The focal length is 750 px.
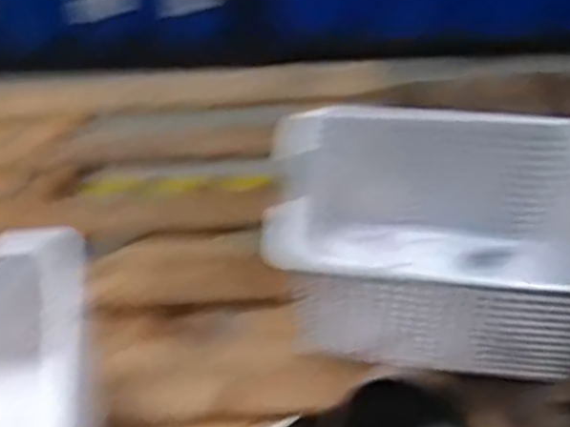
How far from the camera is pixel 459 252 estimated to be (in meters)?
1.099

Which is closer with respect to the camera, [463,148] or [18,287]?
[18,287]

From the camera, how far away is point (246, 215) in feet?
3.621

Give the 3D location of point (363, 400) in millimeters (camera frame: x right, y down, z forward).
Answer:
(71, 177, 734)

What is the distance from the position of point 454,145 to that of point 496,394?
309 mm

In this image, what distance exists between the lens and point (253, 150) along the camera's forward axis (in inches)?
48.05

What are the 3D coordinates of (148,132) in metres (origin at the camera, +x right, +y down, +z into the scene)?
(-0.231, -0.138, 1.240)

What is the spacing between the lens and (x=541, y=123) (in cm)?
94.5

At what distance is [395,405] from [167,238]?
50.2 centimetres

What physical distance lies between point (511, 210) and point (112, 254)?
0.566 metres

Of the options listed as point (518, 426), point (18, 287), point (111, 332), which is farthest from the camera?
point (111, 332)

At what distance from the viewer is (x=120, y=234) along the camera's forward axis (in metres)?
1.135

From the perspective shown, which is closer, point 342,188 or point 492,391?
point 492,391

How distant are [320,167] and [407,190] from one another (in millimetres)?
124

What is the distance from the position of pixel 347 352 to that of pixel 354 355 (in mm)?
10

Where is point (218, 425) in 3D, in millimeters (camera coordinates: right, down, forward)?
(-84, 259, 921)

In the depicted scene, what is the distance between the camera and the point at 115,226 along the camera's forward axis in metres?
1.132

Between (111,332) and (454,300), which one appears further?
(111,332)

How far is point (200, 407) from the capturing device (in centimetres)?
92.1

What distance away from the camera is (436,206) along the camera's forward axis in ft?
3.543

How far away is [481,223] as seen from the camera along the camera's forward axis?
42.67 inches

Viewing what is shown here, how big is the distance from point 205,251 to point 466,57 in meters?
1.823

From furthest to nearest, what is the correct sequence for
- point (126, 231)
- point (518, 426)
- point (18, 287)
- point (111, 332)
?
point (126, 231), point (111, 332), point (518, 426), point (18, 287)
